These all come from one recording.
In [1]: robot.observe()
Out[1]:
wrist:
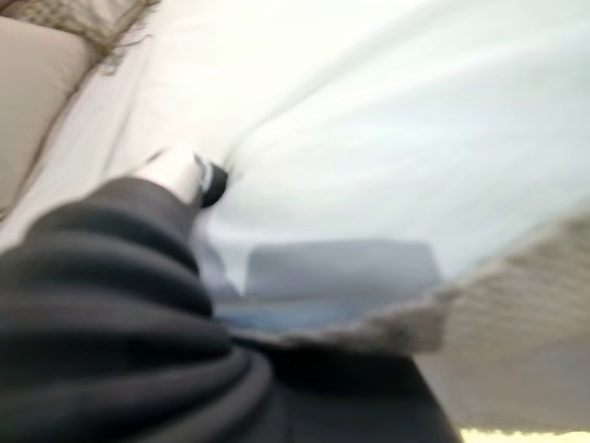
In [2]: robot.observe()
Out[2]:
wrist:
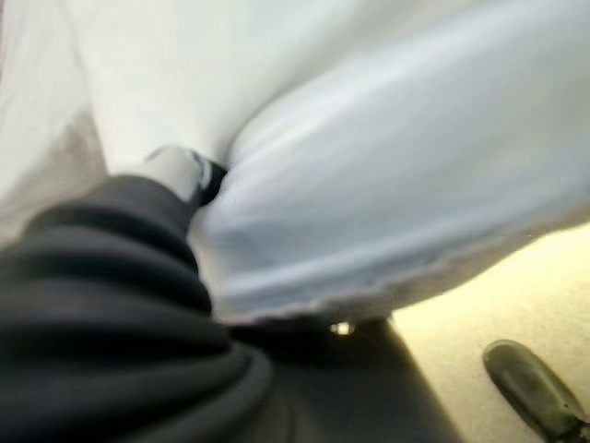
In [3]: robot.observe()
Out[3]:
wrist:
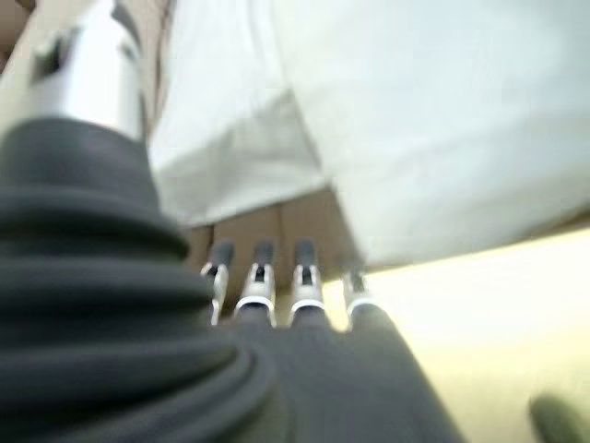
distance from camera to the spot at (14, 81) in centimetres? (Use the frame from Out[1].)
68.8 cm
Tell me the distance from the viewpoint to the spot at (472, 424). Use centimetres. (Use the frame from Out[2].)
36.4 cm
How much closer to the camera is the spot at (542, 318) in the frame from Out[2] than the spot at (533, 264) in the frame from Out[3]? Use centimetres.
7.9 cm
